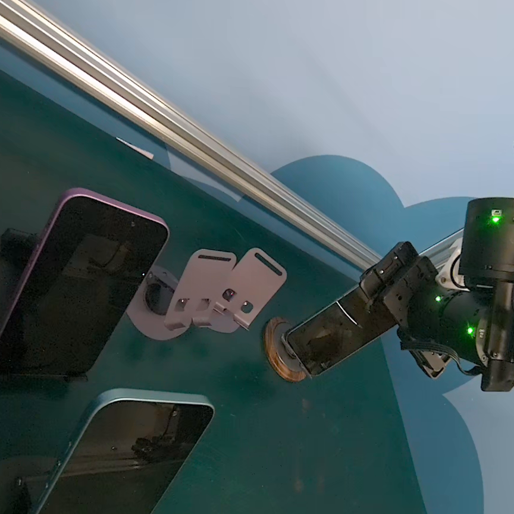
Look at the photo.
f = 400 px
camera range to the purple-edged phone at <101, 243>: 26 cm.
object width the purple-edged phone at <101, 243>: 7 cm.
